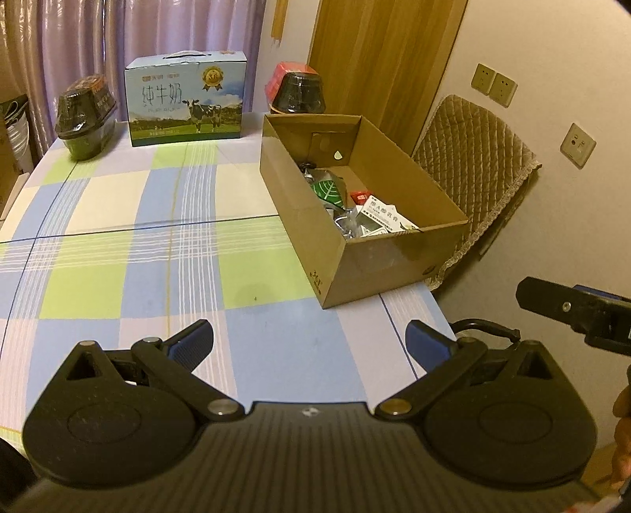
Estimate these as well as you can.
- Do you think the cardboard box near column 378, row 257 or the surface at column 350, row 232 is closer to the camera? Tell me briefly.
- The cardboard box near column 378, row 257 is nearer the lens.
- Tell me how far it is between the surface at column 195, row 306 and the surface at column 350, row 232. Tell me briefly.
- Just about 24.1 centimeters.
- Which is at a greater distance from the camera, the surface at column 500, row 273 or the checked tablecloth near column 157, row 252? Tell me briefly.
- The surface at column 500, row 273 is further.
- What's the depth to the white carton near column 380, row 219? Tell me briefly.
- Its depth is about 42.6 centimeters.
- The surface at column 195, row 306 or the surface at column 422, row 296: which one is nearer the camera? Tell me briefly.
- The surface at column 195, row 306 is the nearer one.
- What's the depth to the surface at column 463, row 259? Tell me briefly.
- I'd say 92.7 centimeters.
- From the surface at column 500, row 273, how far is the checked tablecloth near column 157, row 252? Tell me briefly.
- About 91.3 centimeters, straight-line.
